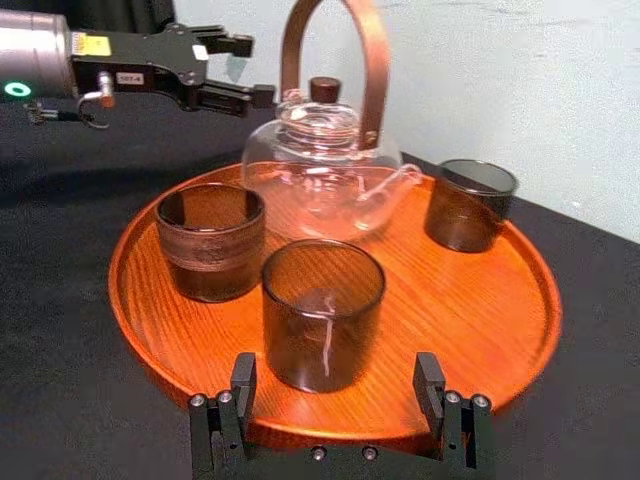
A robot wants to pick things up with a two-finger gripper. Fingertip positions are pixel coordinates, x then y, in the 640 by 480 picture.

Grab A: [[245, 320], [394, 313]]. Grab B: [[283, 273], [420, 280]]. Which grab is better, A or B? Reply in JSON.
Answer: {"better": "A", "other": "slips"}

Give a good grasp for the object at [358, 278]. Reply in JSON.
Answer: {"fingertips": [[243, 303], [398, 318]]}

